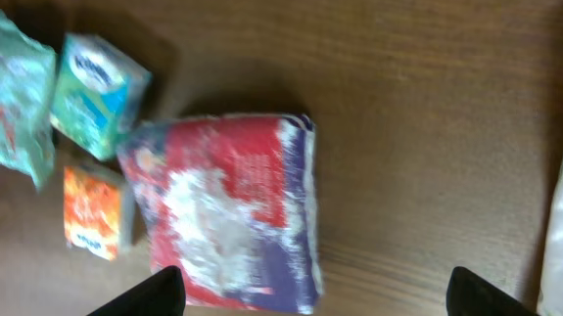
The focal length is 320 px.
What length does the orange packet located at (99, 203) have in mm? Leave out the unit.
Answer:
80
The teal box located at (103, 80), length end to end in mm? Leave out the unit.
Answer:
78
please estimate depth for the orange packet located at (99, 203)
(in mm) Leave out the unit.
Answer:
258
